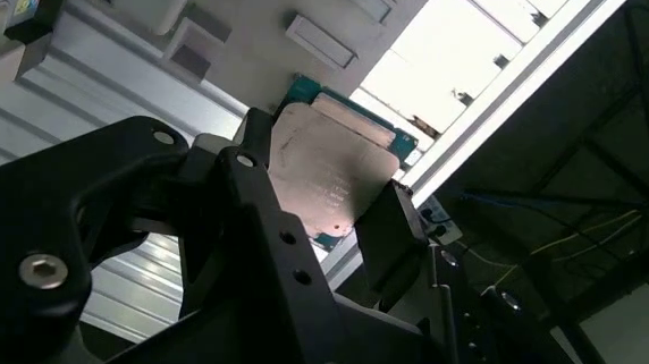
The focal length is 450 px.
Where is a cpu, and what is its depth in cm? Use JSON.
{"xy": [333, 160], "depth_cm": 14.8}
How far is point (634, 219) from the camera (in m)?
1.418
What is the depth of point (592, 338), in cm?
122.4
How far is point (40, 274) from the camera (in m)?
0.062
